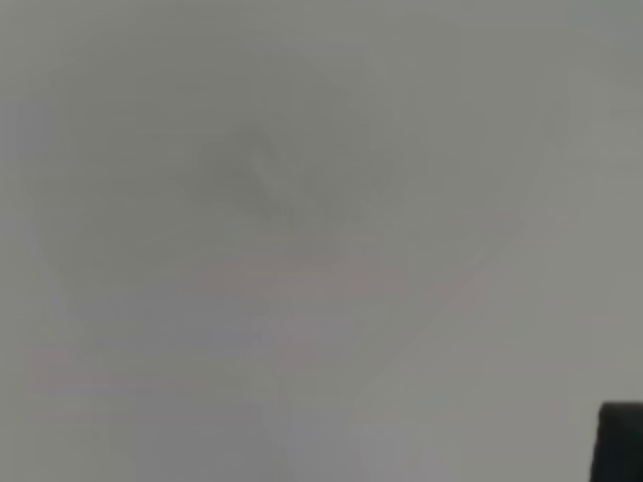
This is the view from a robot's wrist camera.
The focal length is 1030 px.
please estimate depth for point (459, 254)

0.405 m

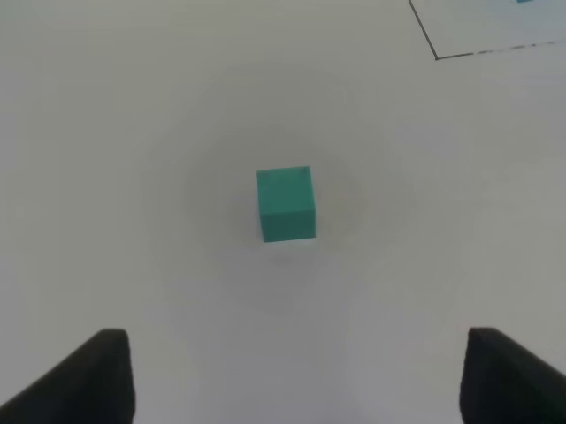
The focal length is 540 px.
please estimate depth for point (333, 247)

0.402 m

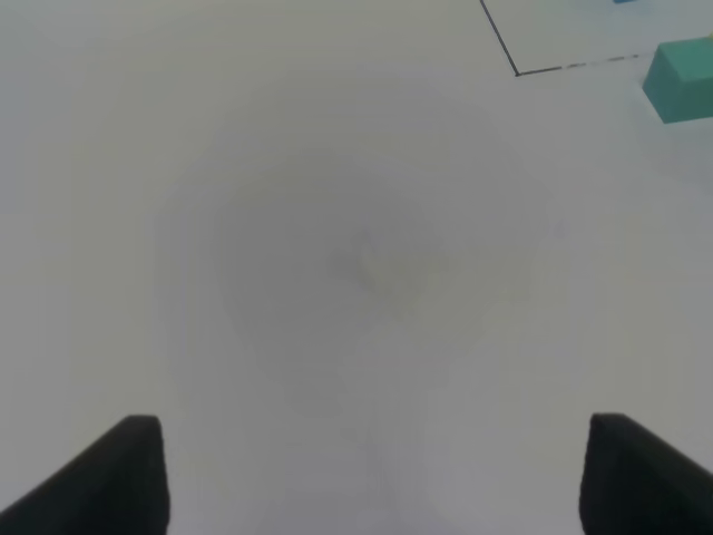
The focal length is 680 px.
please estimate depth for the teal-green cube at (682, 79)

0.461 m

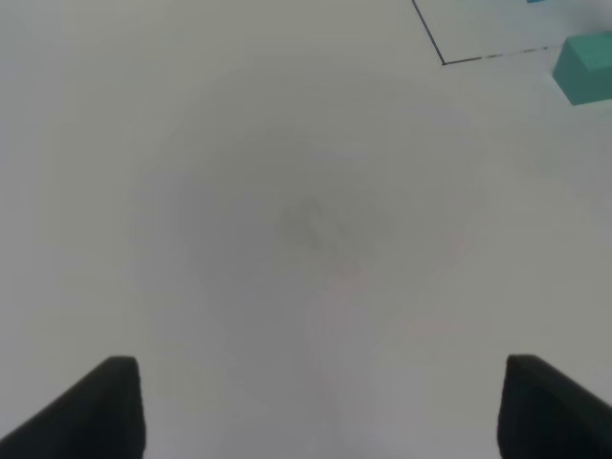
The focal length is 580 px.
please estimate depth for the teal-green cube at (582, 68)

0.465 m

